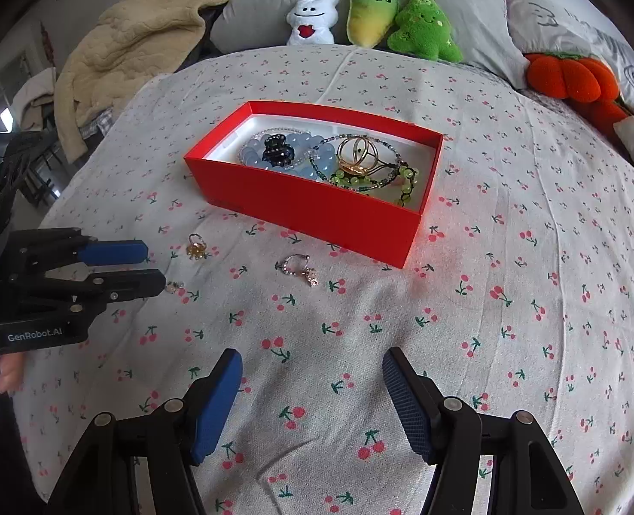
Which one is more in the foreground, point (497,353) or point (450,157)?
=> Point (497,353)
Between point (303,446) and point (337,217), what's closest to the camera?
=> Point (303,446)
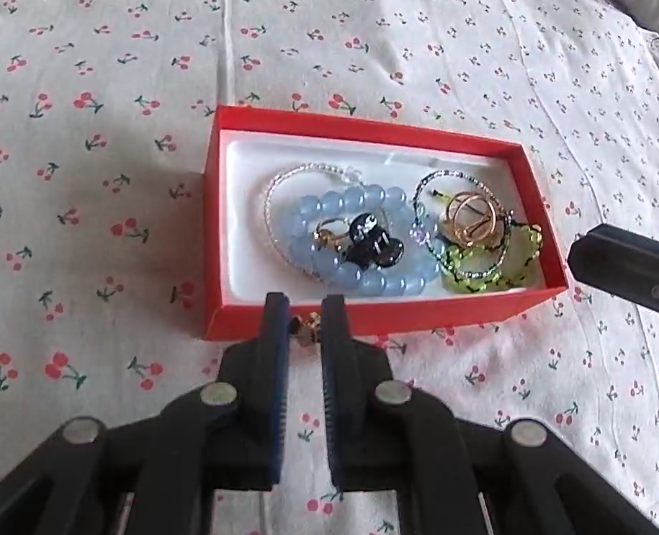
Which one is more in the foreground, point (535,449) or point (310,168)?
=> Point (535,449)
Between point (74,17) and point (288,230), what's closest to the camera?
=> Point (288,230)
